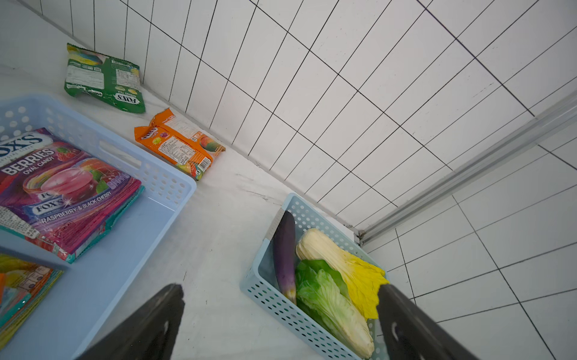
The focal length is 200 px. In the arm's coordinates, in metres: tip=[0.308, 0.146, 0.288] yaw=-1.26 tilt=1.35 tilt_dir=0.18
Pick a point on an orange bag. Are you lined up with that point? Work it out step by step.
Orange bag: pixel (171, 136)
Spot straight below the gripper: below the image
Offset right in the image: about -0.148 m
Offset up in the image: about 0.353 m
Image right, in the arm's axes = (cos(yaw), sin(yaw)) = (cos(-1.26), sin(-1.26)) = (0.306, -0.952)
Image up, in the arm's axes = (-sin(yaw), cos(yaw)) = (0.952, 0.306)
Move = offset right * image right + offset up * image up = -0.148 * (0.306, -0.952) + 0.353 * (0.952, 0.306) = (0.291, 0.249) m
Goal = tip + move = (0.308, 0.146) + (0.291, 0.249) = (0.599, 0.395) m
Distance to move = sqrt(0.291^2 + 0.249^2) = 0.383 m
Lined up (within 0.02 m)? 0.383 >= 0.02, so no
